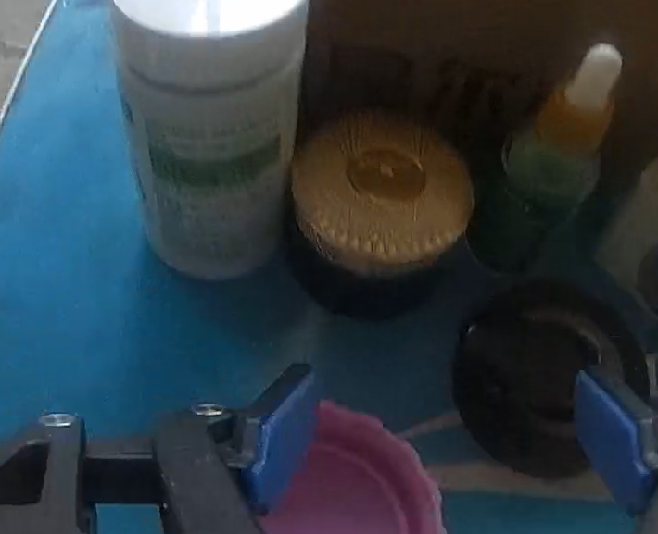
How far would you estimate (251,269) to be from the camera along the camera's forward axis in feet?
0.761

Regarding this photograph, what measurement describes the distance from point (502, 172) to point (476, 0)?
55 millimetres

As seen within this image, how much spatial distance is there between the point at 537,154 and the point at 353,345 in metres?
0.086

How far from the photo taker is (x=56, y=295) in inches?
8.93

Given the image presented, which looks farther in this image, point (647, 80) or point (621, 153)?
point (621, 153)

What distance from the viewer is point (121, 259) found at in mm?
236

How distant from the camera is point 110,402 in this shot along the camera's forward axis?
0.687 ft

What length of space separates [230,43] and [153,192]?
60mm

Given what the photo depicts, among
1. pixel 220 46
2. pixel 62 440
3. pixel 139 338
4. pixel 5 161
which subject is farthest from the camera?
pixel 5 161

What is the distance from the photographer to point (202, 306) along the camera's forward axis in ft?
0.755

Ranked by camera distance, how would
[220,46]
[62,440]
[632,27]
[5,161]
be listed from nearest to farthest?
1. [62,440]
2. [220,46]
3. [632,27]
4. [5,161]

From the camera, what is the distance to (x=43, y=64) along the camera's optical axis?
0.923 ft

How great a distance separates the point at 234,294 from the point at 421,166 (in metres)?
0.076

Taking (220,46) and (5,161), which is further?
(5,161)

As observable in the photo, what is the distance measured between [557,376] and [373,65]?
0.387 ft

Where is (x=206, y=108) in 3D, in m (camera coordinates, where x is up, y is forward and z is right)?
(0.038, 0.165, -0.031)

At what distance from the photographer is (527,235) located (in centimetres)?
21.7

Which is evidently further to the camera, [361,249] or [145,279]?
[145,279]

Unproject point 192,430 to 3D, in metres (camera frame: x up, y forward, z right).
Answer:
(-0.024, 0.099, -0.021)

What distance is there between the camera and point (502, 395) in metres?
0.204

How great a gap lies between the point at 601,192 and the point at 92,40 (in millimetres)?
234

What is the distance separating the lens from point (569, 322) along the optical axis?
22.1 cm

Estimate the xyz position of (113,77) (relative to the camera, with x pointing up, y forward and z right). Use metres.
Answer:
(0.079, 0.281, -0.095)
